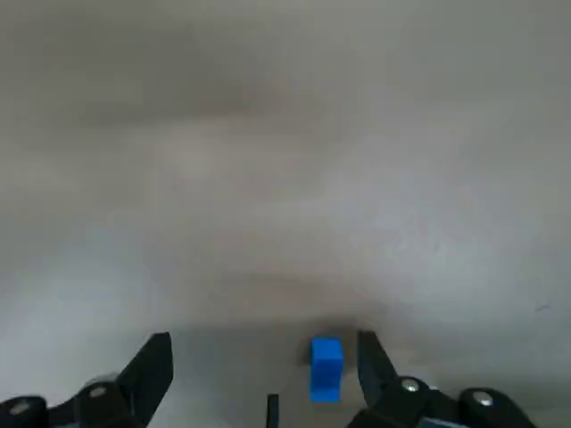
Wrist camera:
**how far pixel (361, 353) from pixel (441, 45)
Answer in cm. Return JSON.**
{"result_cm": 16.1}

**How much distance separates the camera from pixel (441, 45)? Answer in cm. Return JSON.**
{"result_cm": 18.2}

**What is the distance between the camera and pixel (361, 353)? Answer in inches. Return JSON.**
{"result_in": 5.2}

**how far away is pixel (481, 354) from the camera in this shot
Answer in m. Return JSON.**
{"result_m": 0.250}

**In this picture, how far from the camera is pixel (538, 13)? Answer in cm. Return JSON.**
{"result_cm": 17.8}

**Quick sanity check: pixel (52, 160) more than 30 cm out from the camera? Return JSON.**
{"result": false}

